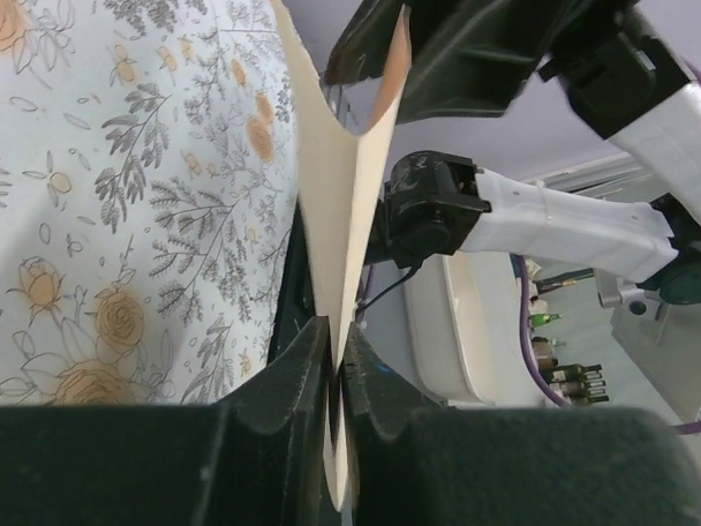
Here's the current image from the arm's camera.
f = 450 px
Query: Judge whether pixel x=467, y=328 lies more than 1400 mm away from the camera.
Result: no
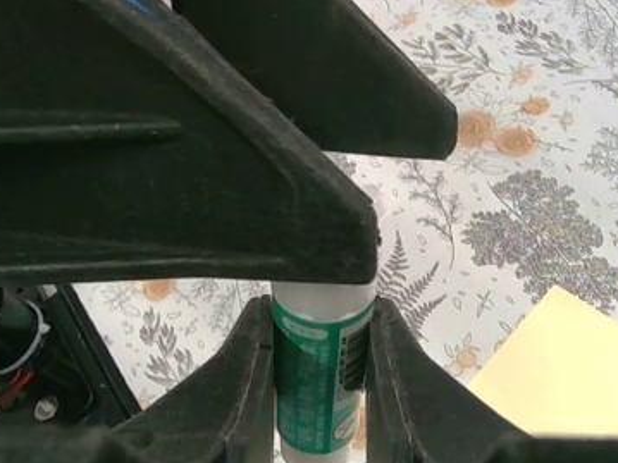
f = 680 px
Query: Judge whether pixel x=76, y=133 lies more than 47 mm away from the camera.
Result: yes
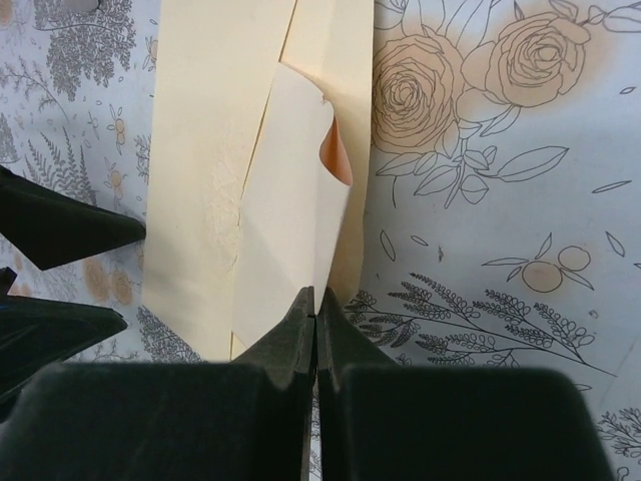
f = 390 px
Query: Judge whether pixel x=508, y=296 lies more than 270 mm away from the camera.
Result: no
